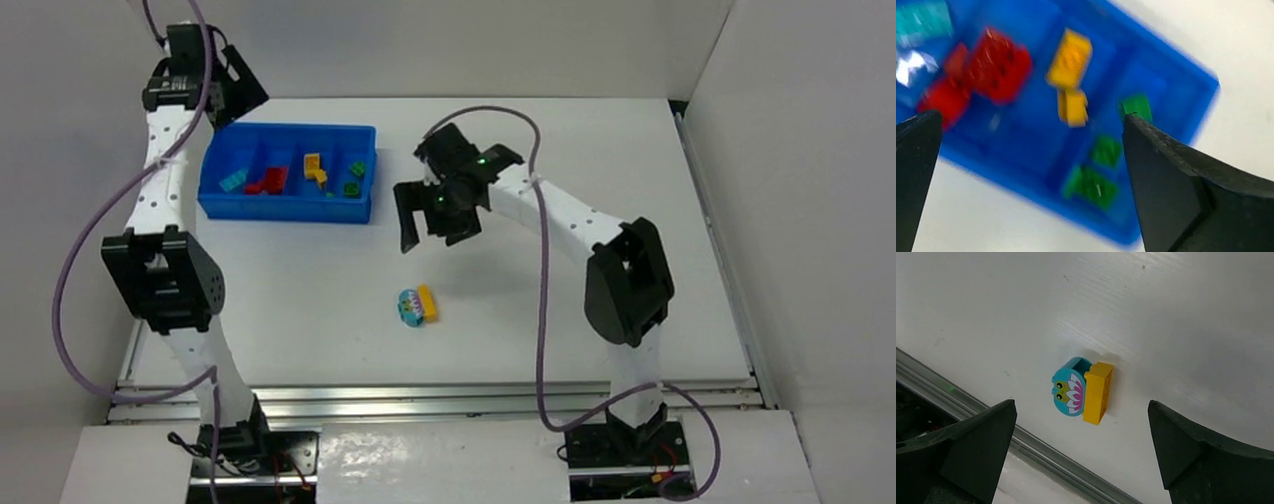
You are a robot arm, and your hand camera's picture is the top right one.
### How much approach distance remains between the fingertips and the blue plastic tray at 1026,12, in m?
Roughly 0.221 metres.

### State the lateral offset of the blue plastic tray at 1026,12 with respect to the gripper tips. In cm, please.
Around 1.5 centimetres left.

